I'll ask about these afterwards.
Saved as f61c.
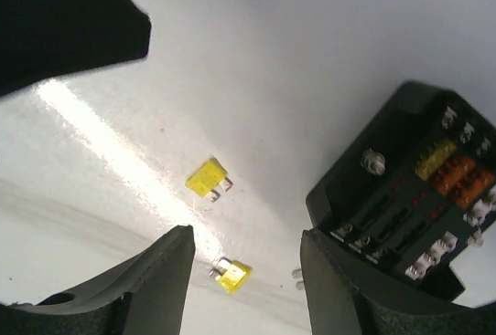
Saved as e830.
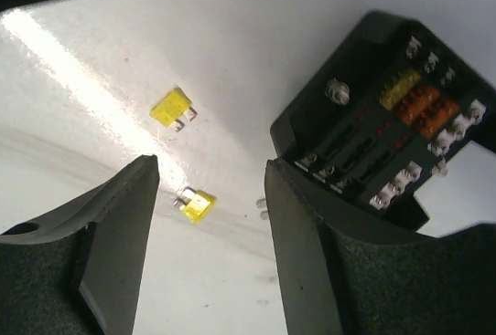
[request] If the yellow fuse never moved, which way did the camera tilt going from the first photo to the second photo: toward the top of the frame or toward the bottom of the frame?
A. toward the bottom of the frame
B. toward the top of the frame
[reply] A
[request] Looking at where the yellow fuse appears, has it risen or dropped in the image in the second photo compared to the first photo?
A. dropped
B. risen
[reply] B
